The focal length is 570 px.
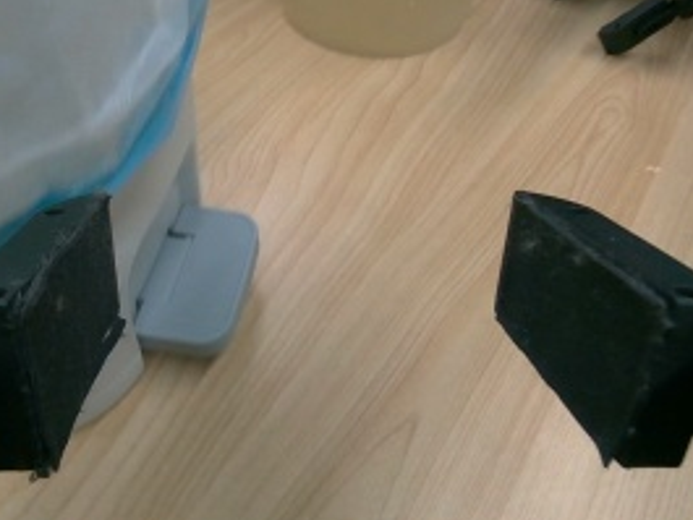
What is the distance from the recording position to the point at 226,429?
0.732 ft

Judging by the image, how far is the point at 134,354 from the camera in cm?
21.1

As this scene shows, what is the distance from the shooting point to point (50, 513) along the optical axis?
19.6cm

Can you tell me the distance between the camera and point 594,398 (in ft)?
0.293

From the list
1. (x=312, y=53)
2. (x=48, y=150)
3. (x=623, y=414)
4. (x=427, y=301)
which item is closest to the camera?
(x=623, y=414)

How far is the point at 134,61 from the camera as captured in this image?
0.125 m

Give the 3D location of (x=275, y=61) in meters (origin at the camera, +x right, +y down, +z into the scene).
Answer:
(-0.048, -0.134, 0.376)

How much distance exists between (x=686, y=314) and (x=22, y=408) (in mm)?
86

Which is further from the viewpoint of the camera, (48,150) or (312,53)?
(312,53)

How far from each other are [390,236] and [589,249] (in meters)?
0.204

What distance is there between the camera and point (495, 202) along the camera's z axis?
0.314 meters

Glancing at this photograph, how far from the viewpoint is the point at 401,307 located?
267mm

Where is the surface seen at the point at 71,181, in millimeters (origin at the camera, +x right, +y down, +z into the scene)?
(-59, -17, 116)

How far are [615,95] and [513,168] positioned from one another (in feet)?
0.351

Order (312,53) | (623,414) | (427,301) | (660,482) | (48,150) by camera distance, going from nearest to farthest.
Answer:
(623,414), (48,150), (660,482), (427,301), (312,53)

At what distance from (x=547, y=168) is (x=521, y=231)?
249mm

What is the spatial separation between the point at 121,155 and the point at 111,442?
5.29 inches

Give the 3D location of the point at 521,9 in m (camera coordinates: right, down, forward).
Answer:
(0.130, -0.190, 0.443)

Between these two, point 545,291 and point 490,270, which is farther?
point 490,270

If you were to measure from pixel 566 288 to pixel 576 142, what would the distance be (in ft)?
0.937

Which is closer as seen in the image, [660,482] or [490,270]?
[660,482]

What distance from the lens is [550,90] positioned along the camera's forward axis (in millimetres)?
381

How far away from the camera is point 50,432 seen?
75 millimetres
